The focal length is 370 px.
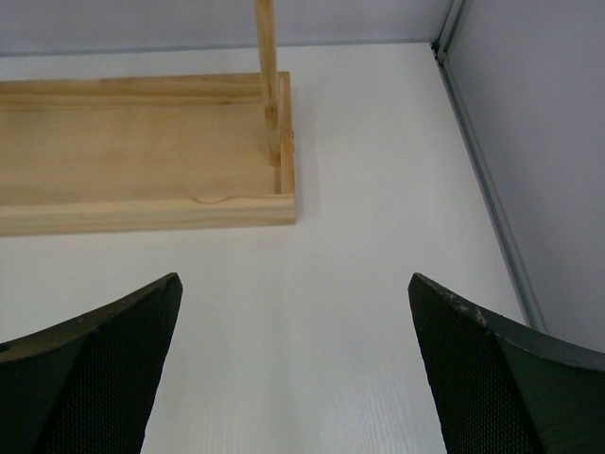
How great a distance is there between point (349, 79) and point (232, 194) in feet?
0.970

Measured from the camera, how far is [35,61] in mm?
642

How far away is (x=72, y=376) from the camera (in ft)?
0.252

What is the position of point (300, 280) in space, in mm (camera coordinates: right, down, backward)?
(-3, 62, -456)

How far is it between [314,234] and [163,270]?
0.645 ft

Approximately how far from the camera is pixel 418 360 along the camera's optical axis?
1.353ft

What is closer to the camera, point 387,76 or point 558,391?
point 558,391

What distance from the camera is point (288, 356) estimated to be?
414 mm

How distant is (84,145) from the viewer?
54.7 centimetres

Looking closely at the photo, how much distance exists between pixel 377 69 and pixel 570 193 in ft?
1.216

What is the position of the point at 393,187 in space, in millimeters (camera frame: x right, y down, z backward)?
(129, -60, -523)

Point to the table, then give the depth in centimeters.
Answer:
(377, 189), 52.2 centimeters

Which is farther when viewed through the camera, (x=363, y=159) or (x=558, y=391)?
(x=363, y=159)

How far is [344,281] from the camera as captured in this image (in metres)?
0.456

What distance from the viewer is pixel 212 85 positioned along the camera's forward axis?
55.6 cm

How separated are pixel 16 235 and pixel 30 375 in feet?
1.731

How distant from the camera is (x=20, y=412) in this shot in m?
0.063

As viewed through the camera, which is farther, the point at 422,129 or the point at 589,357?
the point at 422,129
